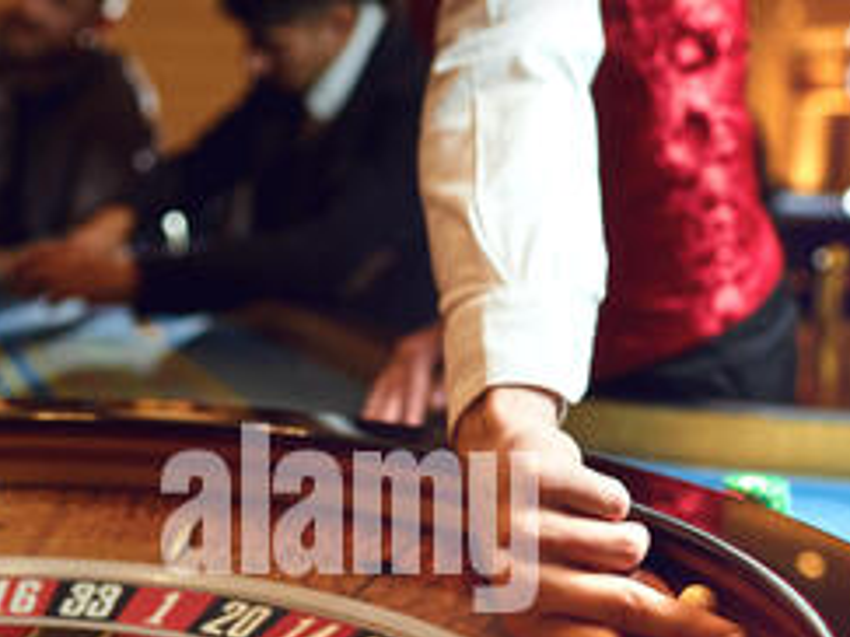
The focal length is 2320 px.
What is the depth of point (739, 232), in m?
1.815
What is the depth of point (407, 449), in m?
1.334
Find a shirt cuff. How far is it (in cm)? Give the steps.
Pixel: (519, 348)
Opposite edges: (445, 358), (592, 334)
Apparent size = √((592 - 445)² + (358 - 334)²) = 149 px
True size ≈ 8.4 cm
Distance = focal length · true size / apparent size = 2320 · 8.4 / 149 = 130.8 cm
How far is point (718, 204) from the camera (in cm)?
178.7
